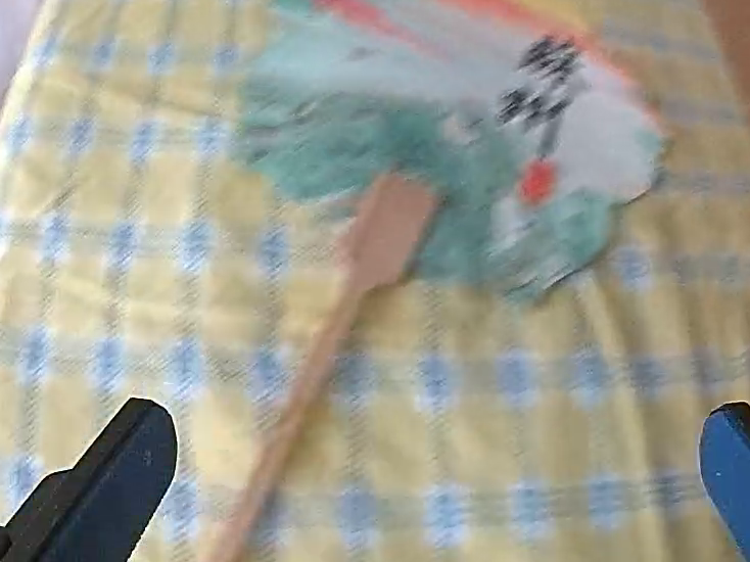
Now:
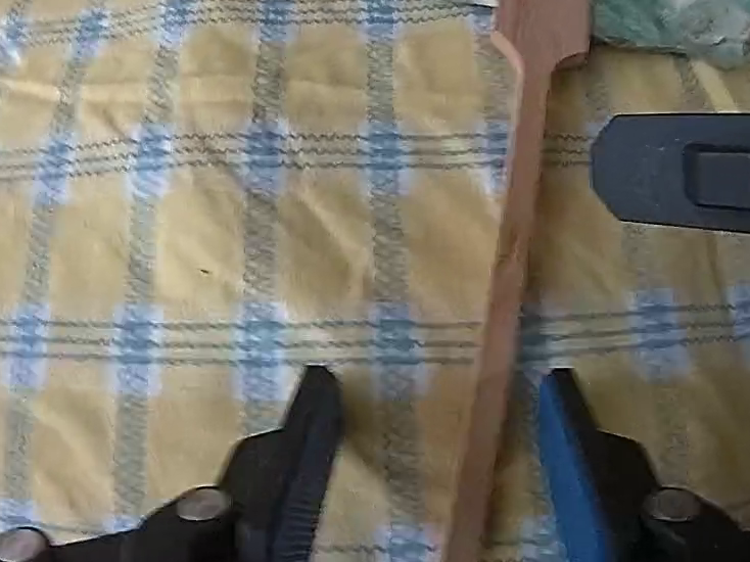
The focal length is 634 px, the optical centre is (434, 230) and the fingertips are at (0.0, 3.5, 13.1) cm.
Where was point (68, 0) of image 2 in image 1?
[103, 205]
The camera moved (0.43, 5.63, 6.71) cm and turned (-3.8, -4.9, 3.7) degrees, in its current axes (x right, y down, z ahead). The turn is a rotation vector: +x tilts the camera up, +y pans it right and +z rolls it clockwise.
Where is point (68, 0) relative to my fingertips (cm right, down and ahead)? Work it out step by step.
Match in image 1: (103, 205)
Lens distortion: too large to triangulate
Estimated depth ≈ 16.8 cm
Right of the camera ≈ -11.7 cm
Down from the camera ≈ -7.3 cm
Offset = (right, down, depth) - fingertips = (-11.7, -7.3, 16.8) - (0.0, 3.5, 13.1) = (-11.7, -10.8, 3.7) cm
Between the fingers? no
